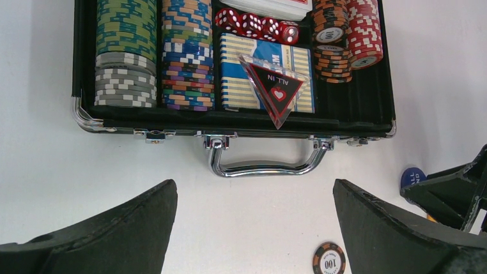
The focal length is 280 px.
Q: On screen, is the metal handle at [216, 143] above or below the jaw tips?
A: above
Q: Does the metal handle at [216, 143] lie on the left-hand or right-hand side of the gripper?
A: left
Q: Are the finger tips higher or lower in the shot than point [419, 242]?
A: higher
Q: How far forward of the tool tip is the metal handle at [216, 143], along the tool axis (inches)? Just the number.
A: 2.5
